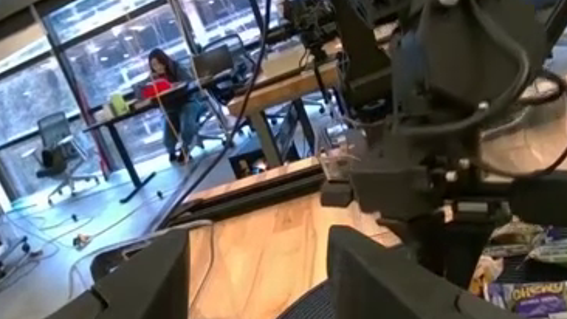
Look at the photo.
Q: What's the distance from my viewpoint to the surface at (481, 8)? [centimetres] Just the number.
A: 28.7
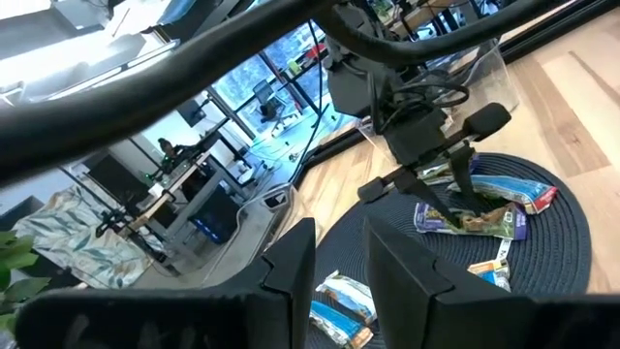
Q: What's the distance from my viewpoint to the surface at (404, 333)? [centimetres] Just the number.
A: 7.1
